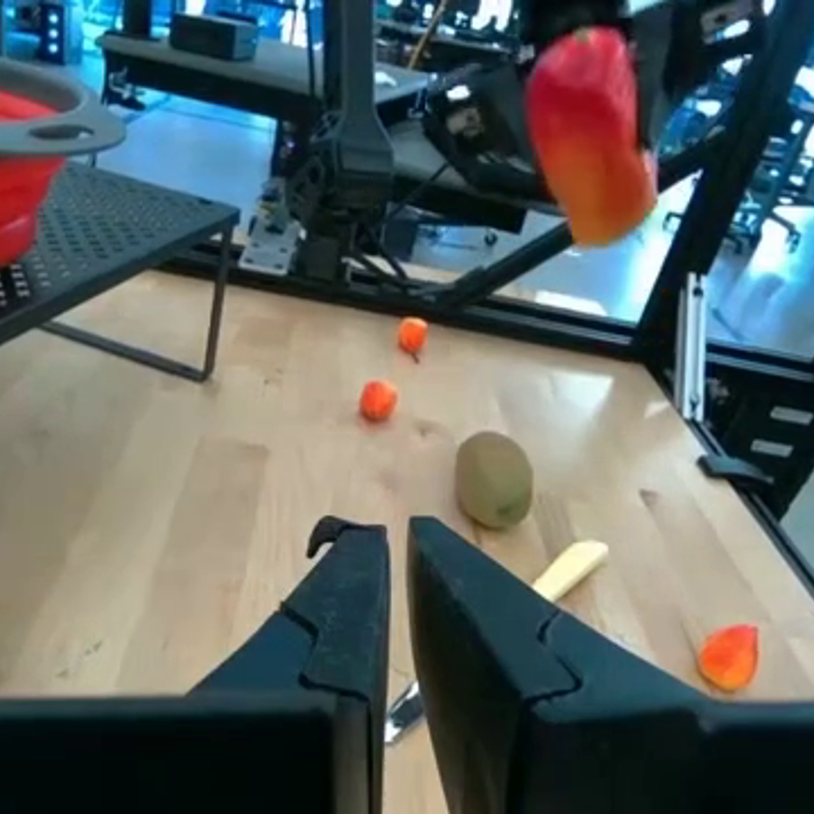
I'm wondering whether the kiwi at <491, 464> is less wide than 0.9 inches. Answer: no
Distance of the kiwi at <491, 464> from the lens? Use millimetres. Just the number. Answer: 477
